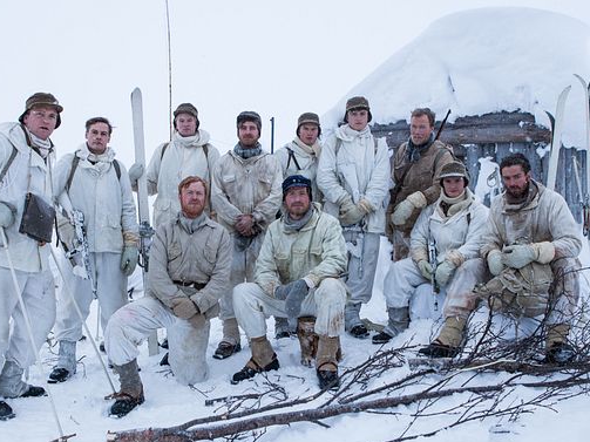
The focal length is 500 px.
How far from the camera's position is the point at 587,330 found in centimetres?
336

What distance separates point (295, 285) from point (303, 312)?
1.00 ft

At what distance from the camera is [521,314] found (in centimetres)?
365

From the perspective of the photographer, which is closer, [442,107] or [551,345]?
[551,345]

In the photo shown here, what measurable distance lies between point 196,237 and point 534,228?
8.96 ft

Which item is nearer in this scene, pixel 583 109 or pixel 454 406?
pixel 454 406

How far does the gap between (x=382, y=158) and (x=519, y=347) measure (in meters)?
2.40

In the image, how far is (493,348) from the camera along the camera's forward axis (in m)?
3.33

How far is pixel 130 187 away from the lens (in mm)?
4713

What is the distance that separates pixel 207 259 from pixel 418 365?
1.84m

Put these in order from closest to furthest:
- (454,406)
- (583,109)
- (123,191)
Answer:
(454,406) → (123,191) → (583,109)

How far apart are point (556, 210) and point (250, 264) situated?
2.70 meters

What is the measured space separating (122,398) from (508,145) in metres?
6.34

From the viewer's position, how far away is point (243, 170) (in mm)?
4851

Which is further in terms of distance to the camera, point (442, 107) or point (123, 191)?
point (442, 107)

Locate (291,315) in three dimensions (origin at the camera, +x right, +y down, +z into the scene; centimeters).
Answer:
(-3, 78, 412)

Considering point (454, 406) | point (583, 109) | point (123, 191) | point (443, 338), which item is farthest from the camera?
point (583, 109)

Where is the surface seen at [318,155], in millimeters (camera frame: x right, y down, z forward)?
(247, -693, 5285)

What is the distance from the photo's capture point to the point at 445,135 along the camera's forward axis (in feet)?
25.5

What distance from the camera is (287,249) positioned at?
4.32 meters

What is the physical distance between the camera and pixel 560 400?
282cm

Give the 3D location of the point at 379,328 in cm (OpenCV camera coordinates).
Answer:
(86, 109, 511)

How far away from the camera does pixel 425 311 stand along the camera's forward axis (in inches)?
183
